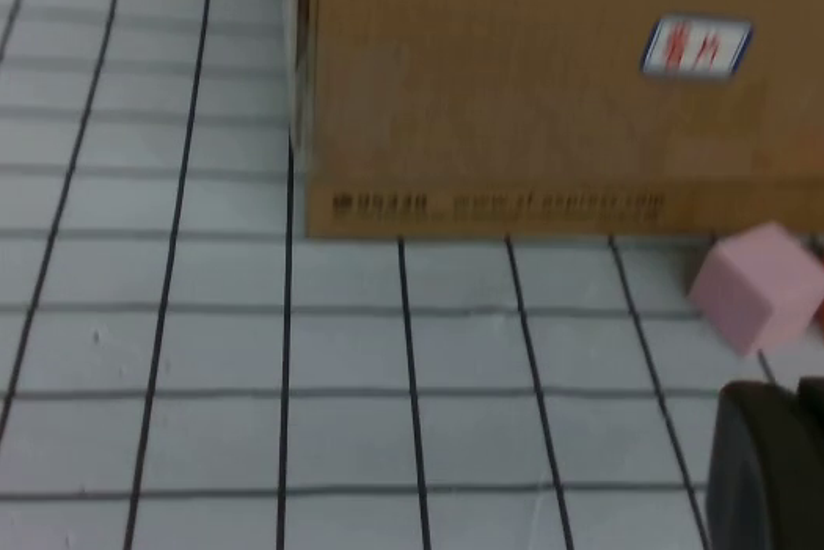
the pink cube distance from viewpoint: 0.375 meters
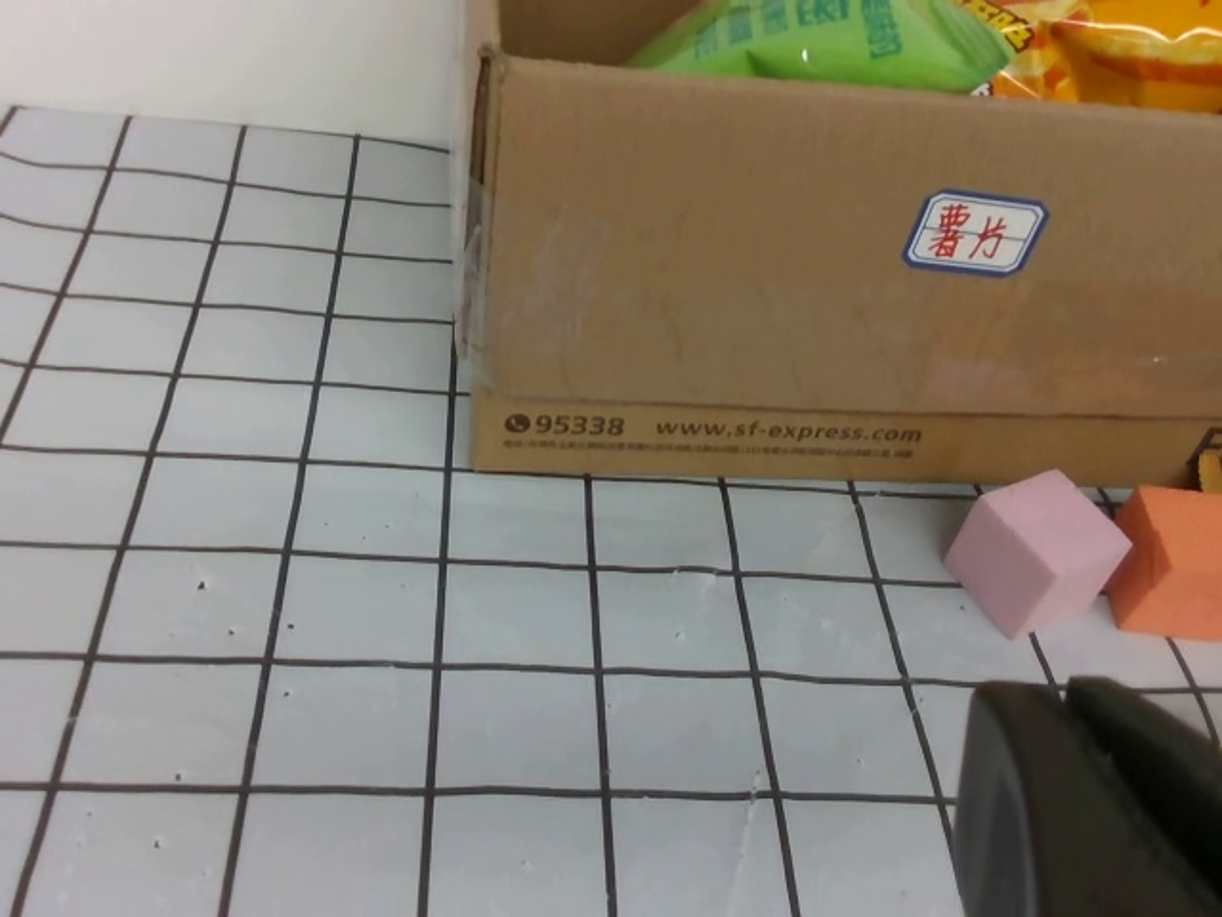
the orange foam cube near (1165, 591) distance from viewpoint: 0.378 meters
